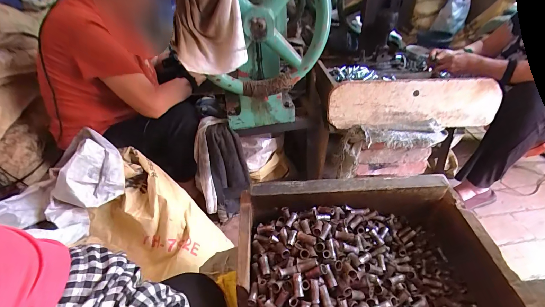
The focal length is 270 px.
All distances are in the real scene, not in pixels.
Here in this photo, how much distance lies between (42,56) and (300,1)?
0.96 metres

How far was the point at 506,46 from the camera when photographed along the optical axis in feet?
3.42

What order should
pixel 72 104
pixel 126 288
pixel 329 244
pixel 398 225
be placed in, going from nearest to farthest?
1. pixel 126 288
2. pixel 329 244
3. pixel 398 225
4. pixel 72 104

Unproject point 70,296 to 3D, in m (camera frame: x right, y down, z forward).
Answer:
(-0.194, 0.137, 0.258)

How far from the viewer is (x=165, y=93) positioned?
804 mm

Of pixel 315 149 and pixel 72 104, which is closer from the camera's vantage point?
pixel 72 104

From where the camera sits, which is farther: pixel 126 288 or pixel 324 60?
pixel 324 60

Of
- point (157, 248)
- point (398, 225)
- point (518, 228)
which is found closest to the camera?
point (398, 225)

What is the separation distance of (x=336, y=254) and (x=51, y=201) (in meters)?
0.62

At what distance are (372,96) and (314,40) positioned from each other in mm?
265

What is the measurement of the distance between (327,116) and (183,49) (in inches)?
17.47

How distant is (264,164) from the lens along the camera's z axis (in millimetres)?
984

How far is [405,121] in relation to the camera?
2.713 ft

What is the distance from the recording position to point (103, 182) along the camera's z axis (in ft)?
1.96

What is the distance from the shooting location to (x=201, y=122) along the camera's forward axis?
2.761ft

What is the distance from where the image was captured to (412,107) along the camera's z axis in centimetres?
80.1

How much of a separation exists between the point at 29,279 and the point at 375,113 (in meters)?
0.81

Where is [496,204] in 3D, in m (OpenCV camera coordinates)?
(0.857, 0.196, 1.030)

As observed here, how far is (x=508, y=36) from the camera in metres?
1.04

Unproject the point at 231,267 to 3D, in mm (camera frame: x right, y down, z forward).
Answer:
(-71, 195, 459)

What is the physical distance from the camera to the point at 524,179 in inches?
45.07

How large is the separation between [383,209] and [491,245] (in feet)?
0.45

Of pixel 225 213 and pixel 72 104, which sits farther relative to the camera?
pixel 225 213
